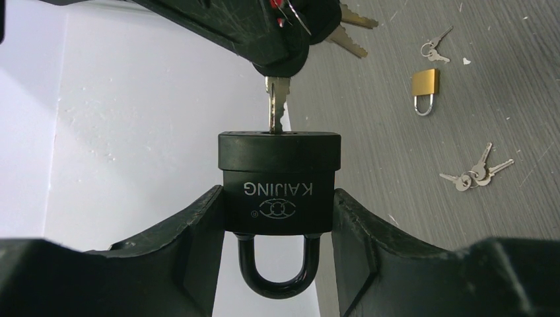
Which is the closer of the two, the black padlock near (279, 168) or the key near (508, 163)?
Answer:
the black padlock
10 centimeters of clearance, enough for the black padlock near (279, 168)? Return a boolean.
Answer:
true
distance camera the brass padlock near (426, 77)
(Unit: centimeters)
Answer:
36.5 centimeters
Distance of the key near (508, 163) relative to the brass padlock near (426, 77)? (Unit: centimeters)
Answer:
14.1 centimeters
